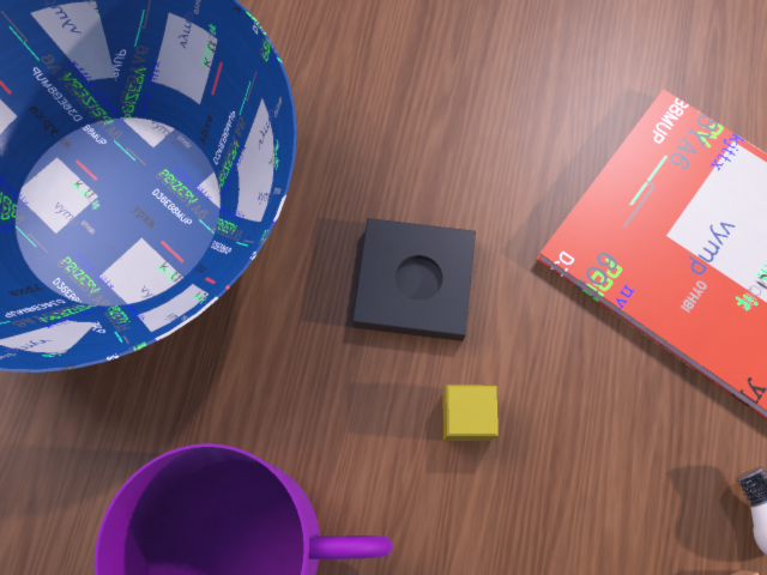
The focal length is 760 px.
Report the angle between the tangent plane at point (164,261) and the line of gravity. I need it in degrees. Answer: 90°
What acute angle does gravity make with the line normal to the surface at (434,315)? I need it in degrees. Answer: 0°
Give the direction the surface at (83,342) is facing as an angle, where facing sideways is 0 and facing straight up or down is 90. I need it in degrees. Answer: 33°
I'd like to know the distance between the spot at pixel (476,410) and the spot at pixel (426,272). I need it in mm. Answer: 93 mm
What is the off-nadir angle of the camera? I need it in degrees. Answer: 17°
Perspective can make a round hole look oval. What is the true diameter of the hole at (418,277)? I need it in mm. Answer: 29 mm
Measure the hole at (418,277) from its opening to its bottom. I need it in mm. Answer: 6 mm
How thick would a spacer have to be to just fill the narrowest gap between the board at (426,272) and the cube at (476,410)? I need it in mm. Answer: 32 mm
